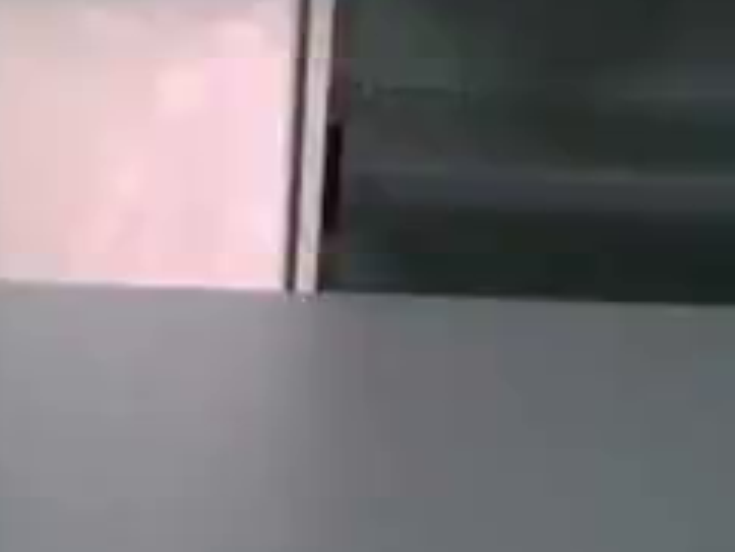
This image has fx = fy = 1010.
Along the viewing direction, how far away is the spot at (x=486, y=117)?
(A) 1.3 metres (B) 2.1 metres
A
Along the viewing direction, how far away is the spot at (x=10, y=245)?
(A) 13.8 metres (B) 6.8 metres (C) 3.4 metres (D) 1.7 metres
D
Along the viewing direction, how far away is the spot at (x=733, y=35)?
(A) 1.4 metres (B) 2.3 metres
A
